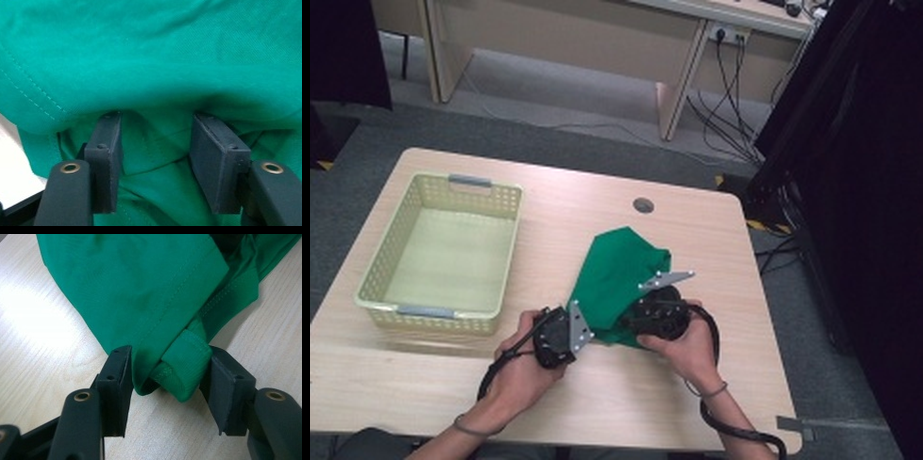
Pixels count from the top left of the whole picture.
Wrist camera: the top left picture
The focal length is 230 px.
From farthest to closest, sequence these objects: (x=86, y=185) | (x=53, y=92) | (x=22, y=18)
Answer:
1. (x=22, y=18)
2. (x=53, y=92)
3. (x=86, y=185)

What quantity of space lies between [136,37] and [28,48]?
0.05 metres

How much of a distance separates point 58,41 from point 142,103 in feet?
0.18

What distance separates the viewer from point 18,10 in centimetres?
10.9

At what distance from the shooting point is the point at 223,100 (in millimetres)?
92

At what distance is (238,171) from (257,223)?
1.5 centimetres

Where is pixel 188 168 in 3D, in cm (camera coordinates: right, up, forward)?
(1.6, -2.4, 10.2)

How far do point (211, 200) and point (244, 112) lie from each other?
1.43 inches

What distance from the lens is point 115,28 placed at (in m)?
0.11

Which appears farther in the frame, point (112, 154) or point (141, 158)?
point (141, 158)

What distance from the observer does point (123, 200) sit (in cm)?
9.6

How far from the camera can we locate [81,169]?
0.07 metres

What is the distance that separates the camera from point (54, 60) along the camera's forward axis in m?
0.10

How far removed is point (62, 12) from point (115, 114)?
0.199ft

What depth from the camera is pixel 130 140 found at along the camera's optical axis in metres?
0.10

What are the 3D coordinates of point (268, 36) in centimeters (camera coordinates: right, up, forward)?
(5.8, 3.8, 12.0)

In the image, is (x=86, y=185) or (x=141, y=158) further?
(x=141, y=158)

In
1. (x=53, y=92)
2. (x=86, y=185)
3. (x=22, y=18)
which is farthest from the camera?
(x=22, y=18)

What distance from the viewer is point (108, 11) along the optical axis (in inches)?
4.45

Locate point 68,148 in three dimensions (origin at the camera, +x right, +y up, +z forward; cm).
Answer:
(-3.8, -1.6, 10.4)

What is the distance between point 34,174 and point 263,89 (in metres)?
0.11

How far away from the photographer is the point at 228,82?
88 mm
